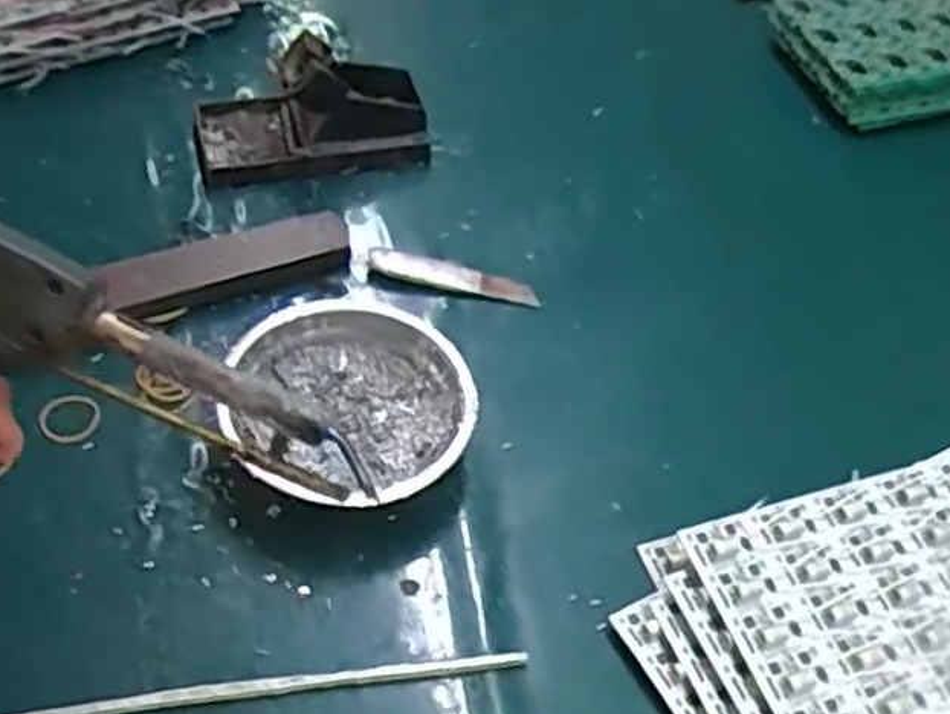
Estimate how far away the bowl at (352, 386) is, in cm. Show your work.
Edge pixels: (215, 409), (479, 409)
Actual span ≈ 14.0 cm
Span in pixels = 479 − 215 = 264 px
Focal length ≈ 1000 px
Distance = focal length × actual span / span in pixels = 1000 × 14.0 / 264 = 53.0 cm
